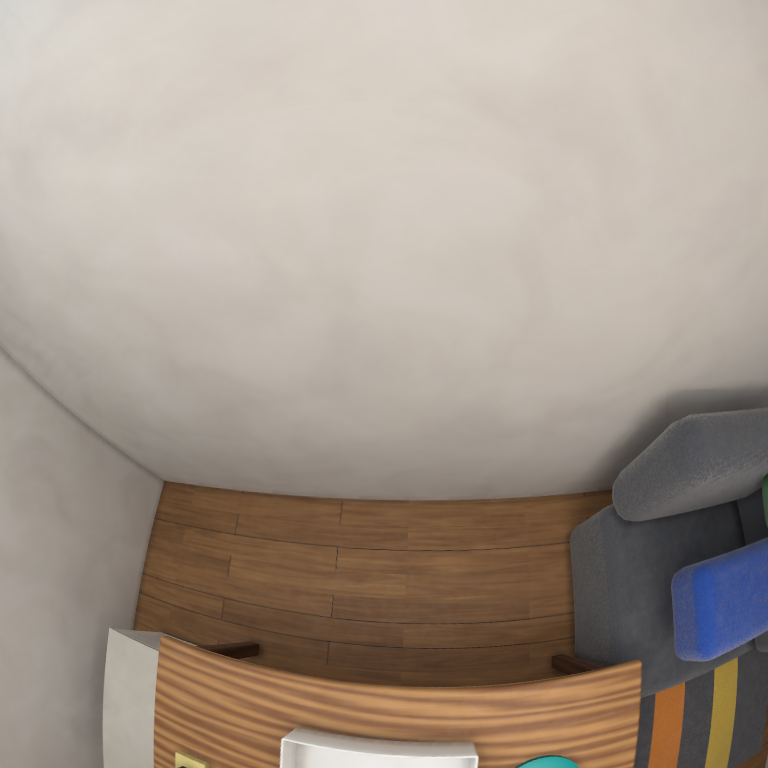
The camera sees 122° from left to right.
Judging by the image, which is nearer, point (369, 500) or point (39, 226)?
point (39, 226)

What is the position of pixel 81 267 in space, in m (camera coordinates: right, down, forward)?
(-0.760, -0.293, 0.644)

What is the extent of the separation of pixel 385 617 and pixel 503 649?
0.617 metres

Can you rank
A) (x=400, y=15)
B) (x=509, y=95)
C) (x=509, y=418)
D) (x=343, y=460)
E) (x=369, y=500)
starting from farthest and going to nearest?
(x=369, y=500) → (x=343, y=460) → (x=509, y=418) → (x=509, y=95) → (x=400, y=15)

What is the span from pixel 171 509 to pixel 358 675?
1.529m

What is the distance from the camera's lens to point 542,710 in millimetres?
694

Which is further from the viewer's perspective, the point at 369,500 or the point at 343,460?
the point at 369,500

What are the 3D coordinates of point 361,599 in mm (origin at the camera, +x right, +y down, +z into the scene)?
(-114, 1091, 1596)

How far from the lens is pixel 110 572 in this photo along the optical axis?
4.766 ft

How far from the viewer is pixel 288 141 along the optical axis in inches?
18.08

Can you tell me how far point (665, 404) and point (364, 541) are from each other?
60.81 inches

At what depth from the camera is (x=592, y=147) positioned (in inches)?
16.38

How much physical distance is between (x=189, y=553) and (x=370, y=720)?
1542 millimetres

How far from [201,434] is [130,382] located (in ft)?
1.303

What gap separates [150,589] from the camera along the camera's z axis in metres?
1.652

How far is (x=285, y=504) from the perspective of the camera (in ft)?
6.365

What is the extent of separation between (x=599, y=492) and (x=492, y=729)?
1.449 meters

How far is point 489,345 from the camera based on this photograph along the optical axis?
83.1 centimetres

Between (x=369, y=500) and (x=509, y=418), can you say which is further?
(x=369, y=500)

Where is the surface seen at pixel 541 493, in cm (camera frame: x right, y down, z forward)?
(85.0, 59.1, 175.3)

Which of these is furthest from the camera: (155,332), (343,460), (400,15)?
(343,460)

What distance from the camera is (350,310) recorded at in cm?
76.7

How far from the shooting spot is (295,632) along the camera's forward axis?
1.510 metres
